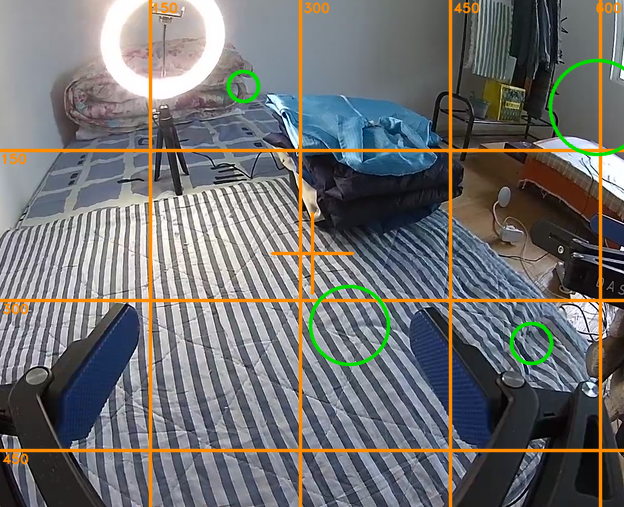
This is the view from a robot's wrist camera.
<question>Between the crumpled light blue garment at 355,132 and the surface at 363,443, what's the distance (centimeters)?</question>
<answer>46.6</answer>
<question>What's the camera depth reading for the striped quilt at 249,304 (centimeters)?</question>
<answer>45.1</answer>
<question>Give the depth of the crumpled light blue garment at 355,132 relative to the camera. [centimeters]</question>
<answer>52.9</answer>
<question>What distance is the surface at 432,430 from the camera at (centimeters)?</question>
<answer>32.1</answer>
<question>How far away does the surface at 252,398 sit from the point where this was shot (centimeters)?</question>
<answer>34.2</answer>
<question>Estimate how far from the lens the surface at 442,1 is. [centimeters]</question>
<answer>160.3</answer>
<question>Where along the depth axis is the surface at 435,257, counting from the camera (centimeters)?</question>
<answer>56.3</answer>
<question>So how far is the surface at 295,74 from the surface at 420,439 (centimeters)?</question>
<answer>172.3</answer>
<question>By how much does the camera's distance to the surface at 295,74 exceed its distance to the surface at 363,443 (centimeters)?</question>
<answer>125.5</answer>
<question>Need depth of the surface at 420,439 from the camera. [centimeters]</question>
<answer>31.3</answer>
